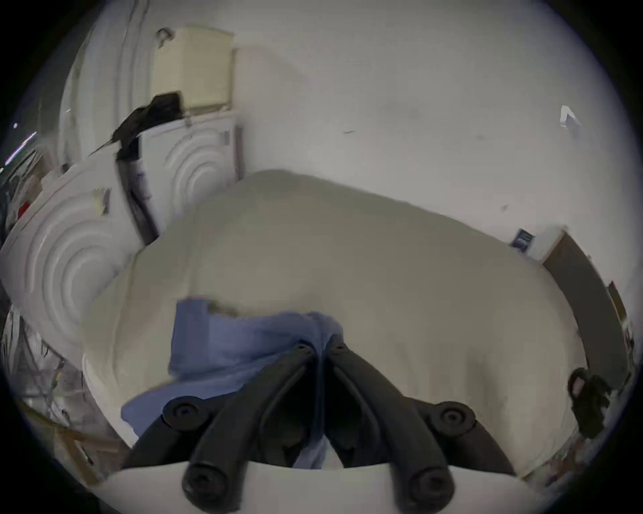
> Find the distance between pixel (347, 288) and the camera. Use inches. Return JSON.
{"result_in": 18}
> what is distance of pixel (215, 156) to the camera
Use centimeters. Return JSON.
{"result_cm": 81}
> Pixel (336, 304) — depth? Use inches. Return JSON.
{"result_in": 16}
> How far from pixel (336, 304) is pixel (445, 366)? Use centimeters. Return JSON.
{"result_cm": 29}
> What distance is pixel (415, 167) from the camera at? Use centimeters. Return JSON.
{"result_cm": 81}
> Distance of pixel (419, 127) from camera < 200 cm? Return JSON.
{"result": true}
